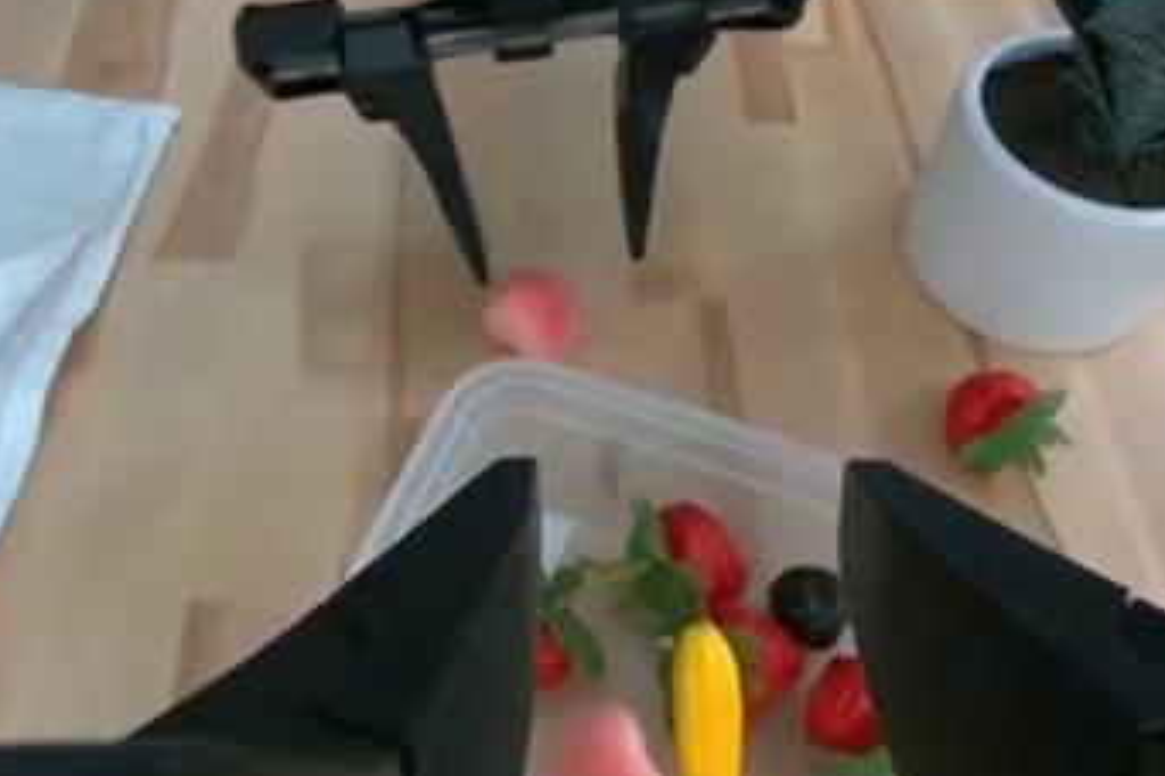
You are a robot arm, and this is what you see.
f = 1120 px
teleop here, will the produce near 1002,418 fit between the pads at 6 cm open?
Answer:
yes
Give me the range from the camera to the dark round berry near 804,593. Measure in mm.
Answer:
324 mm
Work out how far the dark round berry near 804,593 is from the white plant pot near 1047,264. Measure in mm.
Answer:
148 mm
